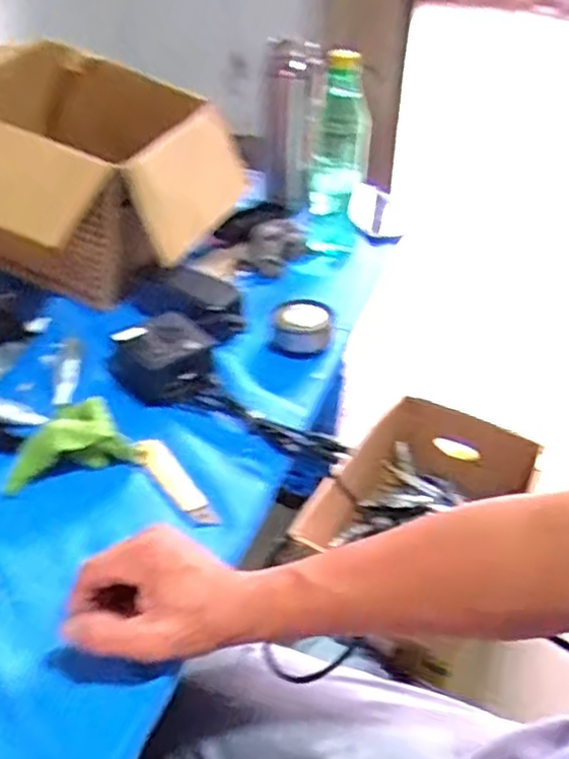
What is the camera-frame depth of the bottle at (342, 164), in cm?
85.5
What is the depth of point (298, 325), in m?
0.71
